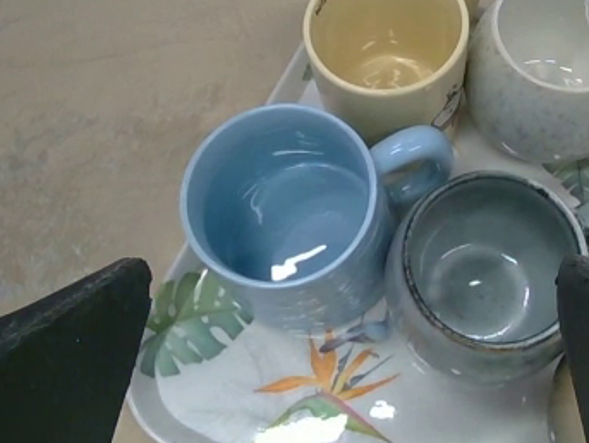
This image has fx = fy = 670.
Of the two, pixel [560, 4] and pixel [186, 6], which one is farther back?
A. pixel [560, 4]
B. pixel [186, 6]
B. pixel [186, 6]
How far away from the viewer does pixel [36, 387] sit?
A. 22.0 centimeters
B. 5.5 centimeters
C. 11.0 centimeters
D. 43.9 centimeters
C. 11.0 centimeters
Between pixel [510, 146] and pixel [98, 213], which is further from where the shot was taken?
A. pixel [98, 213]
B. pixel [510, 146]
A. pixel [98, 213]
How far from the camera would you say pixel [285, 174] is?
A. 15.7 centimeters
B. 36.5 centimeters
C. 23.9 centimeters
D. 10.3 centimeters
B. 36.5 centimeters
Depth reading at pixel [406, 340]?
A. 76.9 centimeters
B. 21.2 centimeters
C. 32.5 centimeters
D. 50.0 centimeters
C. 32.5 centimeters
